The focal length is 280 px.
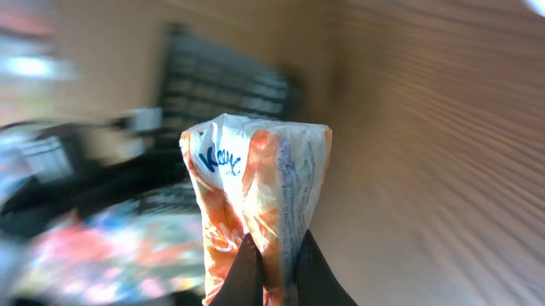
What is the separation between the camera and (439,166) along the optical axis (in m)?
0.253

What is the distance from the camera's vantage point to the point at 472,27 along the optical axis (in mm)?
249

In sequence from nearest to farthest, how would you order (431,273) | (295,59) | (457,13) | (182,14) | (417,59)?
1. (431,273)
2. (457,13)
3. (417,59)
4. (295,59)
5. (182,14)

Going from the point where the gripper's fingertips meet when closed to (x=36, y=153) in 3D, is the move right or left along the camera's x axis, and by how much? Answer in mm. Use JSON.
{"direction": "left", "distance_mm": 281}

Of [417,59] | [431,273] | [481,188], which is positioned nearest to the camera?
[481,188]

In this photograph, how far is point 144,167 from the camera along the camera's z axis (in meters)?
0.403

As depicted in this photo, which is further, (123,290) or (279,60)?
(123,290)

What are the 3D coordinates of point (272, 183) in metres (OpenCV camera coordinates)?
(0.001, 0.008, 0.071)

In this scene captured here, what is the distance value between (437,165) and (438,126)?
1.49 inches

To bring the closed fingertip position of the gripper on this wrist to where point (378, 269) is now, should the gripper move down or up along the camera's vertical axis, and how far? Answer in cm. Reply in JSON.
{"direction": "down", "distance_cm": 9.2}

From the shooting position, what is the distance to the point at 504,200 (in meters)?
0.200

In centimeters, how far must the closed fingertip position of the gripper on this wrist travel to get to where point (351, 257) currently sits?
28.0

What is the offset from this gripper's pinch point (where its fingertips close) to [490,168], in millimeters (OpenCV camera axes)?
(172, -22, 118)

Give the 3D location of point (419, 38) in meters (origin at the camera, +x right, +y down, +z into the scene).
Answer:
(0.165, -0.126, 0.303)

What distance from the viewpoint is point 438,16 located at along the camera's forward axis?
0.286 meters

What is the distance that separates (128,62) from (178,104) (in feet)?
1.539

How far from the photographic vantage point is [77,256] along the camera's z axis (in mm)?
1125

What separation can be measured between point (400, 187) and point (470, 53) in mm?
140

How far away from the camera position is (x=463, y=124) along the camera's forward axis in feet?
0.784

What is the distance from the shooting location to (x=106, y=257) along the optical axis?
1.159 m

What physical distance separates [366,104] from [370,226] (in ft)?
0.522

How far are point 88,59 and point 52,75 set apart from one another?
0.372ft

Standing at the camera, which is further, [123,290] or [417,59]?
[123,290]

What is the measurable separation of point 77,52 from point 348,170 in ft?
2.763

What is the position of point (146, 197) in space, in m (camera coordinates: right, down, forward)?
(-0.189, 0.070, 0.419)

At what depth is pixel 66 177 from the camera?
0.344 m

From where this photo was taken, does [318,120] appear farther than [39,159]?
Yes
